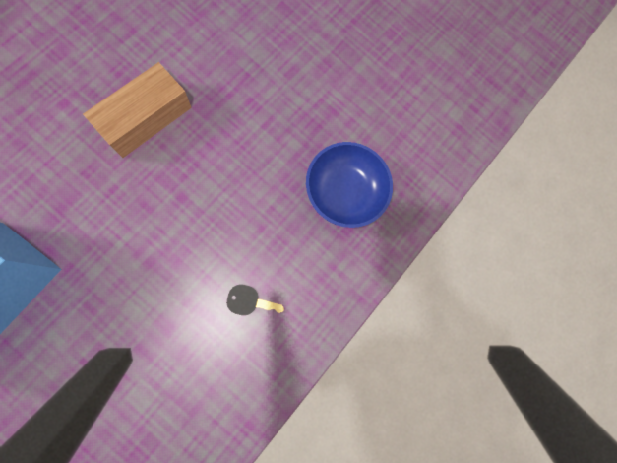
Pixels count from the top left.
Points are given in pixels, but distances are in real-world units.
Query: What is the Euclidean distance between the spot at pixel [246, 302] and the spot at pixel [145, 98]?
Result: 20.4 cm
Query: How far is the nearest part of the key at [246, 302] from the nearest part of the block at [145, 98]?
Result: 16.0 cm
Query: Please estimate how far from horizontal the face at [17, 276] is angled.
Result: 90 deg
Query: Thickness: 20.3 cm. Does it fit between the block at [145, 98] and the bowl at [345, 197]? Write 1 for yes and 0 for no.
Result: 0
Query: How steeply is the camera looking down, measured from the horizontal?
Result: 78 deg
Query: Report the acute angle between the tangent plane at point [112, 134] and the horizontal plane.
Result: 1 deg
